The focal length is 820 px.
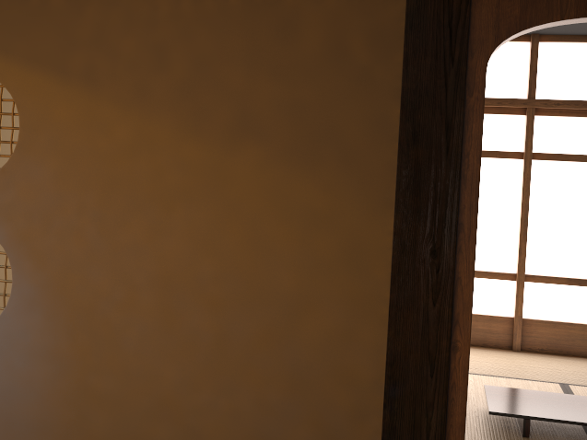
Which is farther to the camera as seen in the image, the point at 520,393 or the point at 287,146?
the point at 520,393

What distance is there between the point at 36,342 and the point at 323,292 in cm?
114

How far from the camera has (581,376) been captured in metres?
6.16

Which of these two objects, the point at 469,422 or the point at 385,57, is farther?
the point at 469,422

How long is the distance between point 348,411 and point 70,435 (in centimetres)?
107

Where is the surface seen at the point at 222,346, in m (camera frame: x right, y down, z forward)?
(-0.26, 0.46, 2.97)

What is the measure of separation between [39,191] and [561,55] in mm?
9231

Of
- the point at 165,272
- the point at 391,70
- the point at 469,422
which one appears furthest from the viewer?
the point at 469,422

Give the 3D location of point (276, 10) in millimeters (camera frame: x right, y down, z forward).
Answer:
(-59, -744, 2872)

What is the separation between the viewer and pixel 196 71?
2.94 meters

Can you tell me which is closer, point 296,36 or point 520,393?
point 296,36

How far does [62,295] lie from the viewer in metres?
3.07

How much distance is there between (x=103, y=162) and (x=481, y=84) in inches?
54.4

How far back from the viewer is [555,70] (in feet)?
35.7

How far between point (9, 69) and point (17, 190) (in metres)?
0.47

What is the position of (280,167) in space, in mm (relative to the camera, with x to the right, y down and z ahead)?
(-47, -185, 2898)

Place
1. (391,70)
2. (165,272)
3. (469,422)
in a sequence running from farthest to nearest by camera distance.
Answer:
(469,422)
(165,272)
(391,70)

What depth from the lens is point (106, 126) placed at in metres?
3.01

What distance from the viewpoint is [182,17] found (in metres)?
2.93

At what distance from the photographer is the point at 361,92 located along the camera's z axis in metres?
2.83

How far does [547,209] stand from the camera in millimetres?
10886

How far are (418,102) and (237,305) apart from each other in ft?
3.14

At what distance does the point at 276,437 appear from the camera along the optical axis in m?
2.95
